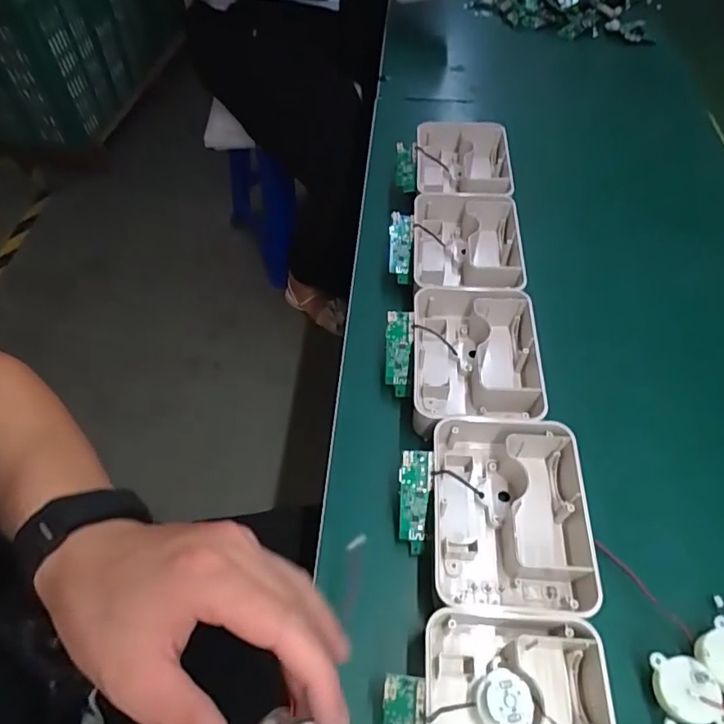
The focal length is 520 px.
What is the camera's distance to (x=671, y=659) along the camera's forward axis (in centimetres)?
30.2

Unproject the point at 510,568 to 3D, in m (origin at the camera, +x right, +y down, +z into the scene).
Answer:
(0.100, 0.139, 0.348)

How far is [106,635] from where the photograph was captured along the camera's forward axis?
21.7 centimetres

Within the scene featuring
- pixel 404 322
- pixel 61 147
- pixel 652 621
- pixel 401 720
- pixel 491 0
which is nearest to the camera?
pixel 401 720

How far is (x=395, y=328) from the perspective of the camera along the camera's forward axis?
0.432 m

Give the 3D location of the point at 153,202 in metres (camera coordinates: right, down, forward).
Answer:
(-0.685, -0.523, 1.700)

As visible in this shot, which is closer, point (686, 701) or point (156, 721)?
point (156, 721)

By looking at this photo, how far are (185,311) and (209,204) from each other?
1.191 feet

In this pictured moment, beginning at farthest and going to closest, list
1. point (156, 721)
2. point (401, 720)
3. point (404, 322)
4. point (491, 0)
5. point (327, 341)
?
point (327, 341)
point (491, 0)
point (404, 322)
point (401, 720)
point (156, 721)

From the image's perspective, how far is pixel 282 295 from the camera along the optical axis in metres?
1.462

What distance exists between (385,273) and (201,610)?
1.138 ft

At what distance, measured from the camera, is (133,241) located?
1.696 m

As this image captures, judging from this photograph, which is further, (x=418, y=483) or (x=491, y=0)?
(x=491, y=0)

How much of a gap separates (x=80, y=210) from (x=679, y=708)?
6.097 feet

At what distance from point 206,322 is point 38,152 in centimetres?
73.2

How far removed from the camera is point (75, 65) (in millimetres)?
1502

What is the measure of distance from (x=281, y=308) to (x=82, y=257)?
725 mm

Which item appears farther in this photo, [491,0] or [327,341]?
[327,341]

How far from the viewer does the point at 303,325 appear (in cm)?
144.6

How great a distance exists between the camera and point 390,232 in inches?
19.63

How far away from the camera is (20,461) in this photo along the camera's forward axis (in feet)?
0.999

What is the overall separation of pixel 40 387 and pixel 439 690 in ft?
1.095

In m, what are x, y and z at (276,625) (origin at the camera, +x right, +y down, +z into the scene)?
(-0.034, 0.106, 0.208)
